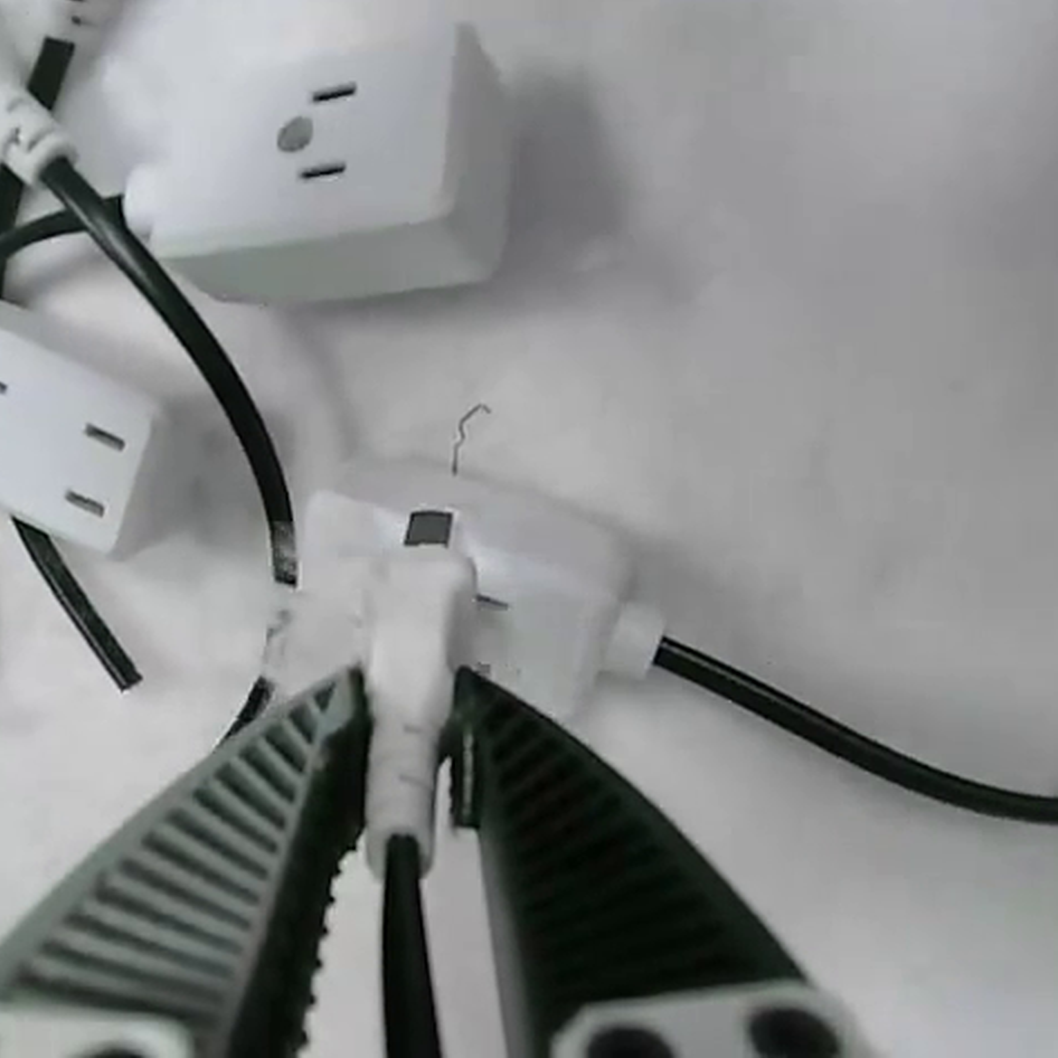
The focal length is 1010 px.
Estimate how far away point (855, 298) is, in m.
0.144
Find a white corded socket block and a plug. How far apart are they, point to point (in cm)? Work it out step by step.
White corded socket block: pixel (334, 175), depth: about 13.7 cm
Plug: pixel (5, 419), depth: about 17.0 cm
Difference across the image: about 6.6 cm
Depth difference = 17.0 - 13.7 = 3.3 cm
Total distance = sqrt(difference across the image^2 + depth difference^2) = sqrt(6.6^2 + 3.3^2) = 7.4 cm
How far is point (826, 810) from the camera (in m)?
0.166
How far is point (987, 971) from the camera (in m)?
0.164
